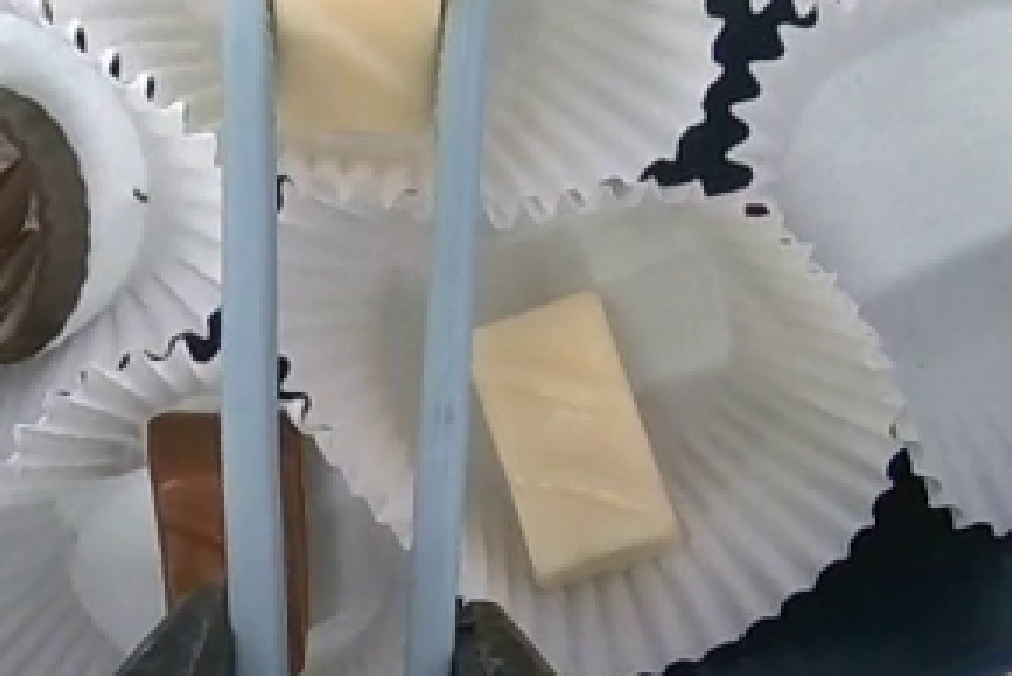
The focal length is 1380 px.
1. In the picture, is moving to the brown bar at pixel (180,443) from the centre a move away from or towards the right edge?
away from
2. Which way should the camera turn, right or left, for the brown bar to still be visible after whatever is at the centre of the current view has left the frame?
left
